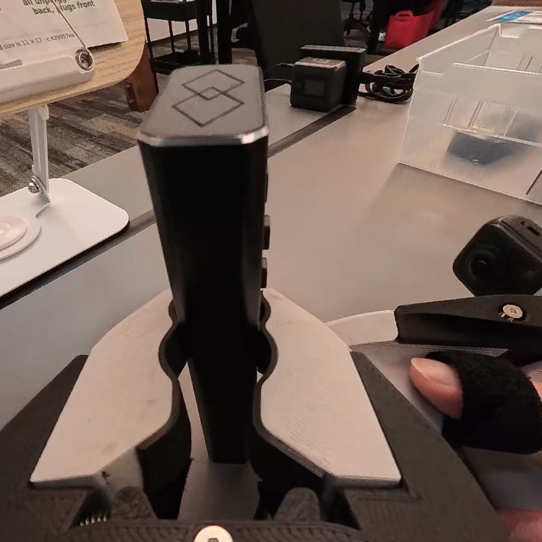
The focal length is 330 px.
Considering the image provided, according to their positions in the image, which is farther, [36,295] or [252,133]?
[36,295]

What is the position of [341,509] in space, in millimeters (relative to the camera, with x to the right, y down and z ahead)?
(13, 44, 59)

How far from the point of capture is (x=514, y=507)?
0.387 ft

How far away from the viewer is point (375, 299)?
27.1 centimetres

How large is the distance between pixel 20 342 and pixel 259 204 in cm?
23.8

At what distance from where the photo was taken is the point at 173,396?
0.07 meters

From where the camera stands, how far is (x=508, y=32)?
1.663 ft

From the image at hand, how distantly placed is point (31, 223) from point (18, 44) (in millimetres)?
164

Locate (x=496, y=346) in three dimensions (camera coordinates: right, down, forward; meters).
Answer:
(0.082, 0.029, 0.134)

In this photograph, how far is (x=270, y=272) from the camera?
289 mm

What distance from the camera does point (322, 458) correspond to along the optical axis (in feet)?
0.21

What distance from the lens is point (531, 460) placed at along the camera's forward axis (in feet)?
0.41

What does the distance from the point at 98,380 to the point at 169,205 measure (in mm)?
47

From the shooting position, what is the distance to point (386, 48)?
4241 mm

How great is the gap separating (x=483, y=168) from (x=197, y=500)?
1.354 ft

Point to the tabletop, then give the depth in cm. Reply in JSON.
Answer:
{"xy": [363, 220], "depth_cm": 35.4}
